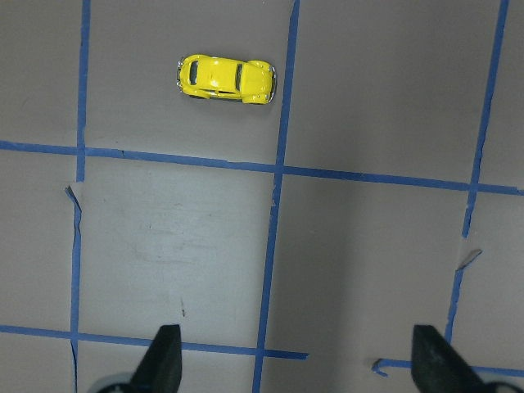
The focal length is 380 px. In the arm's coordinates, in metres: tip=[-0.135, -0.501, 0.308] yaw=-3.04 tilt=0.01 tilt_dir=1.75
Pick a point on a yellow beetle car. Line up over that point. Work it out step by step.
Yellow beetle car: pixel (205, 77)
Going straight down, the gripper lands at: (274, 213)
Offset right in the picture ≈ -0.077 m
Offset up in the picture ≈ 0.160 m
Picture right, in the arm's axes = (cos(yaw), sin(yaw)) = (cos(-3.04), sin(-3.04)) = (-0.995, -0.101)
Picture up, in the arm's axes = (-sin(yaw), cos(yaw)) = (0.101, -0.995)
Move = offset right × picture right + offset up × picture up = -0.077 × (-0.995, -0.101) + 0.160 × (0.101, -0.995) = (0.093, -0.151) m
Goal = tip + move = (-0.135, -0.501) + (0.093, -0.151) = (-0.042, -0.652) m
Distance to move = √(0.093² + (-0.151)²) = 0.177 m
Lined up before moving (within 0.02 m)? 0.177 ≥ 0.02, so no
